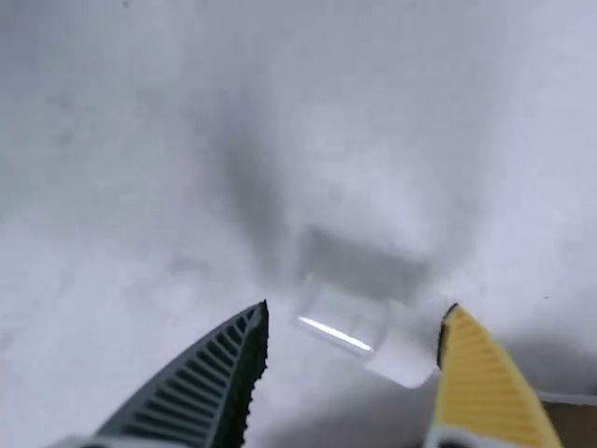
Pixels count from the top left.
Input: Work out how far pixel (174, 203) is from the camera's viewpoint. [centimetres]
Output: 12.9 centimetres
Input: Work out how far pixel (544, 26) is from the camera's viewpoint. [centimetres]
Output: 10.4 centimetres
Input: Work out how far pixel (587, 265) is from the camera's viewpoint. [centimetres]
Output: 13.3 centimetres
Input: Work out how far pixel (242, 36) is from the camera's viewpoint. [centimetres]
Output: 10.7 centimetres
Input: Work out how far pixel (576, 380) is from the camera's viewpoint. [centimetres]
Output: 15.4 centimetres
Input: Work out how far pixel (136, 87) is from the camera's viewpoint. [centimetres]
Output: 11.4 centimetres
